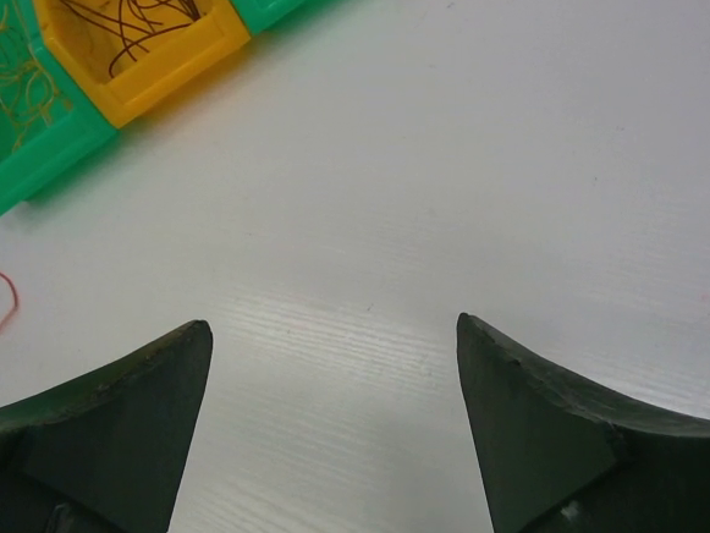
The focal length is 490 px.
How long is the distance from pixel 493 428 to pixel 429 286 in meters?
0.159

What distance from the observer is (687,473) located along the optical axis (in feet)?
0.161

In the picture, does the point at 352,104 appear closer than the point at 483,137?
No

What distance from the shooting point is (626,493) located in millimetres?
59

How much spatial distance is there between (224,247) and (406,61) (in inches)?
6.87

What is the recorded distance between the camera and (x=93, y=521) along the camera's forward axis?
8.1 cm

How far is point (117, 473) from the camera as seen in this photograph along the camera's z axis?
0.292 ft

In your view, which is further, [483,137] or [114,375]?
[483,137]

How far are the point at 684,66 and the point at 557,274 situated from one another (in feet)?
0.462

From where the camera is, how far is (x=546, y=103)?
28.6 centimetres

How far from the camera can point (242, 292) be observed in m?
0.303

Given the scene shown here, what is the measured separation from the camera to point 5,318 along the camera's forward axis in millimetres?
354

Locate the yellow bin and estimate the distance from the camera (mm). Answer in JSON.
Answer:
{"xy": [165, 72], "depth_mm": 337}

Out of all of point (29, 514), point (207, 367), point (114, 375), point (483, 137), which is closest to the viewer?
point (29, 514)

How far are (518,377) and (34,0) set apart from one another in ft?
1.361

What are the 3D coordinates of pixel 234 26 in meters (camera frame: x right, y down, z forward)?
(-0.084, -0.167, 0.332)

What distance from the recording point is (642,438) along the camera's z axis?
0.185 feet

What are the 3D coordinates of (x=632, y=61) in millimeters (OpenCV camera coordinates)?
(161, -119, 278)
